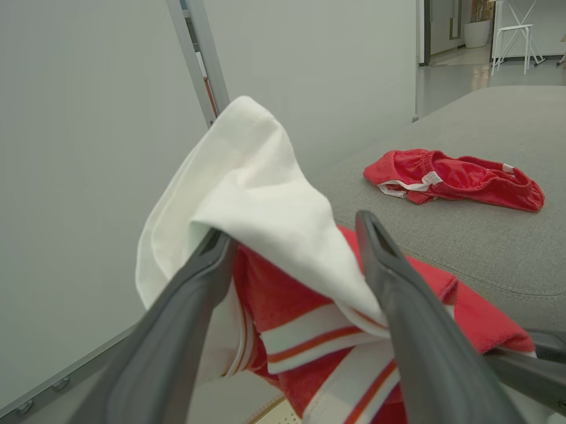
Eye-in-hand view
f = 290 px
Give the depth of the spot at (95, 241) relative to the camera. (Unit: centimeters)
65.8cm

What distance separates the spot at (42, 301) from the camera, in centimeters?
62.2cm

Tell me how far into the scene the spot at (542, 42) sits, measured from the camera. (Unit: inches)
106.6in

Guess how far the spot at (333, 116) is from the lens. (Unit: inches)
39.5in

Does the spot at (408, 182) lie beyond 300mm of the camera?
Yes

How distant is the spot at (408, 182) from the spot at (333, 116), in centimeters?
58.6cm

